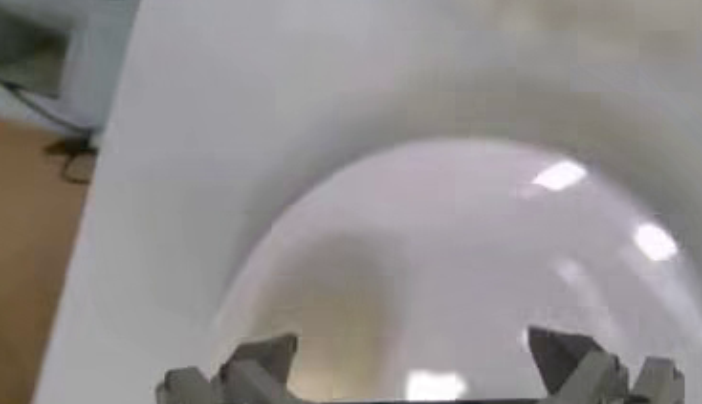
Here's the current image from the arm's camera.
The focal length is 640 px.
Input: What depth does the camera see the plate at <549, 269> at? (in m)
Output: 0.395 m
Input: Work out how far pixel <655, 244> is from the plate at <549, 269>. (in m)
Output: 0.066 m
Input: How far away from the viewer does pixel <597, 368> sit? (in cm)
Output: 17.5 cm
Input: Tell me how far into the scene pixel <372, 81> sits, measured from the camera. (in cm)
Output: 41.3 cm
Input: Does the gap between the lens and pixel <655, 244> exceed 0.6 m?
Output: no
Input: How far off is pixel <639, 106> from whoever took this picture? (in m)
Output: 0.399 m
